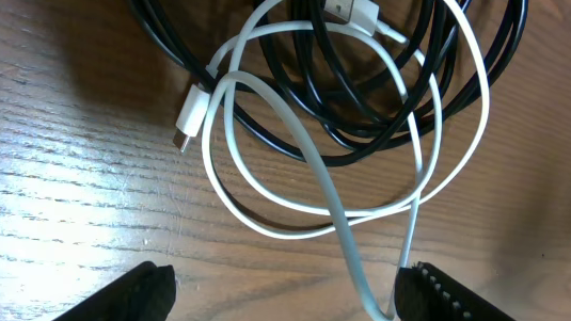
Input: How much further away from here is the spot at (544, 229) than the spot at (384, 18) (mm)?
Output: About 142 mm.
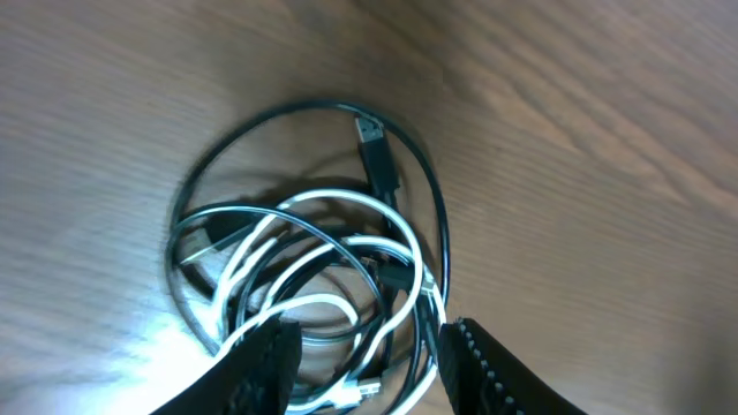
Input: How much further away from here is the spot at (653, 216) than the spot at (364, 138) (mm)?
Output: About 66 mm.
